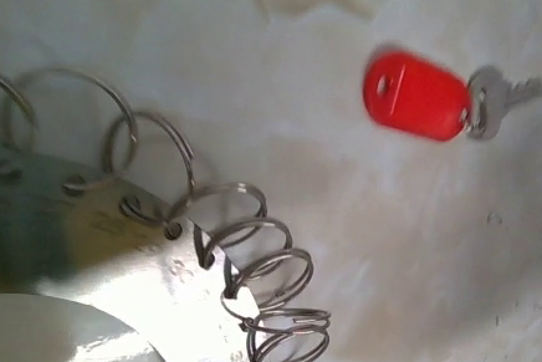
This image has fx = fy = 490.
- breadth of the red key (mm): 22
